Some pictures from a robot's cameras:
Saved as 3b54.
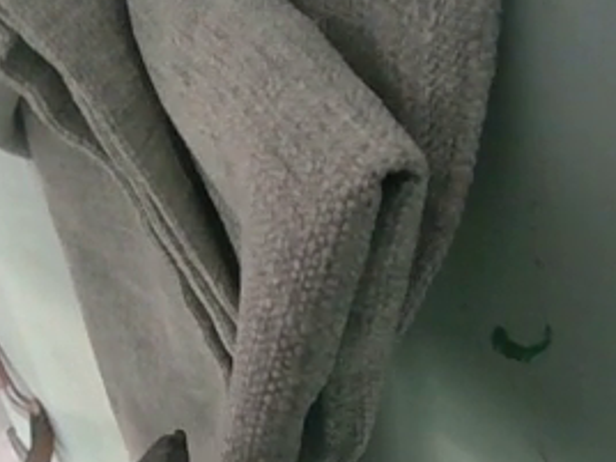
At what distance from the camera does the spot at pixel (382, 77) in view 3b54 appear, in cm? Roughly 11.1 cm.
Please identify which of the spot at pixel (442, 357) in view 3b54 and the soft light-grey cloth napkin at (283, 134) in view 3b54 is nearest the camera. The soft light-grey cloth napkin at (283, 134) in view 3b54.
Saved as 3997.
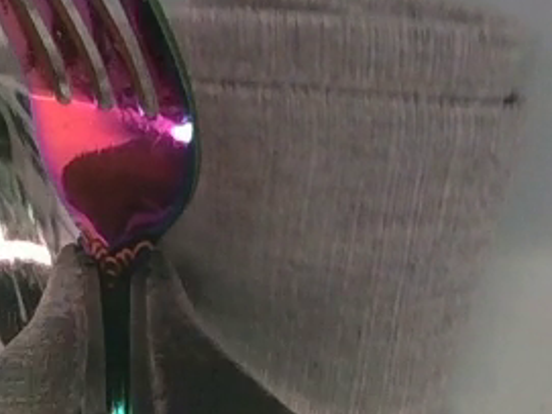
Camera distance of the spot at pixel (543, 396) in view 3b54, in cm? Roughly 12.0 cm.
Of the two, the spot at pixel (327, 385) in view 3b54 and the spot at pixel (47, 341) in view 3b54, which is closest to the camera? The spot at pixel (327, 385) in view 3b54.
